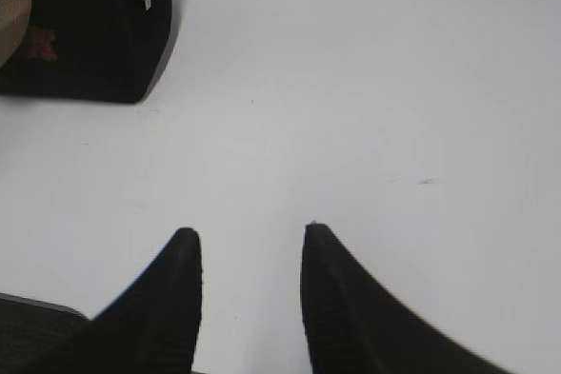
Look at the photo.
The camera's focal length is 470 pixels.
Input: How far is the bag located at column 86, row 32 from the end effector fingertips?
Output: 32 centimetres, roughly.
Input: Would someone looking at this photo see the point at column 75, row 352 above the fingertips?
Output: No.
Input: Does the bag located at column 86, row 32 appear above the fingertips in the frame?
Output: Yes.
